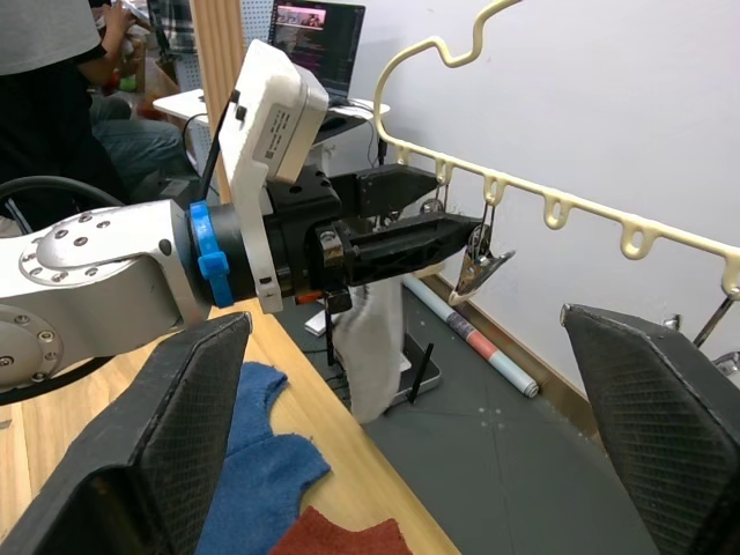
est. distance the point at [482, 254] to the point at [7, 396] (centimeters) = 22.5
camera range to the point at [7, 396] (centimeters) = 19.1
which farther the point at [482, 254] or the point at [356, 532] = point at [356, 532]
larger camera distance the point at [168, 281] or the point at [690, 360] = point at [168, 281]
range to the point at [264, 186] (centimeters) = 19.0
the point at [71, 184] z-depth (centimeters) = 21.7
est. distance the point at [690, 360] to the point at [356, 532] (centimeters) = 28.9
